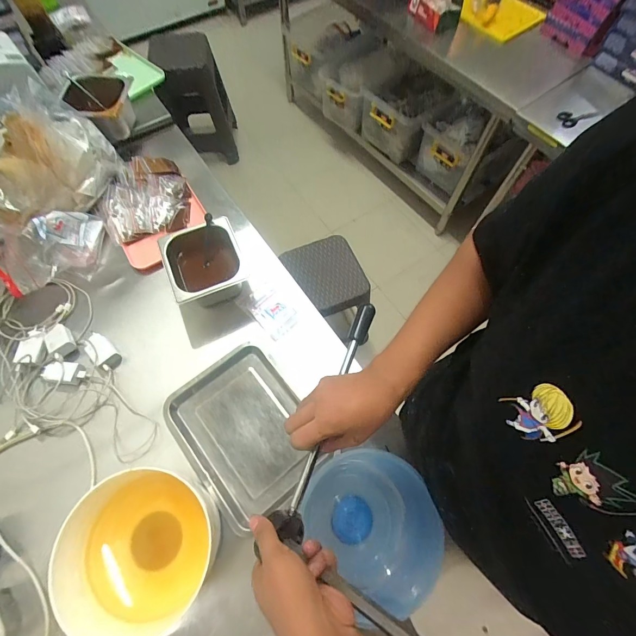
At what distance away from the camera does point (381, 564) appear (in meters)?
0.571

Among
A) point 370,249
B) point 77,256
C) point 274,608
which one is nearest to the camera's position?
point 274,608

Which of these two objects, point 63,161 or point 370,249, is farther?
point 370,249

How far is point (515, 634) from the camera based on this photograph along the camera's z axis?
1.824 feet

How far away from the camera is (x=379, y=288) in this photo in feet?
5.197

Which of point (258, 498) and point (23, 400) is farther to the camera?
point (23, 400)

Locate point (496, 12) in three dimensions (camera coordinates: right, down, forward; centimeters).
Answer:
(58.7, -100.8, 113.7)

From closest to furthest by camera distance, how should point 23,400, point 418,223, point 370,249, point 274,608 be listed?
point 274,608 → point 23,400 → point 418,223 → point 370,249

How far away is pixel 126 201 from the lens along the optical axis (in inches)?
33.33

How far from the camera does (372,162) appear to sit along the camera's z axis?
5.547ft

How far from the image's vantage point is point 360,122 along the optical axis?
63.98 inches

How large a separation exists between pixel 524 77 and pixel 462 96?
195 millimetres

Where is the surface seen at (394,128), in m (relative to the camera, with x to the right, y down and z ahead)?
(0.312, -0.777, 1.409)

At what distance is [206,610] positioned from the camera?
543mm

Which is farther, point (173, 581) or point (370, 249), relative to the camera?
point (370, 249)

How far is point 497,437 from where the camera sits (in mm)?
552

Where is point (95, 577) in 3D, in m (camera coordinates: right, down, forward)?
(-0.331, 0.386, 0.514)

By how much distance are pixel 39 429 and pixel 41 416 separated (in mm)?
24

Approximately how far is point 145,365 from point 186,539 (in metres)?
0.375

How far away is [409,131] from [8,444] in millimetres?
1579

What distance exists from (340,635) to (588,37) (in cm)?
160.6

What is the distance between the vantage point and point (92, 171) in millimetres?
814

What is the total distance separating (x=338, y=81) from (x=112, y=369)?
4.863ft
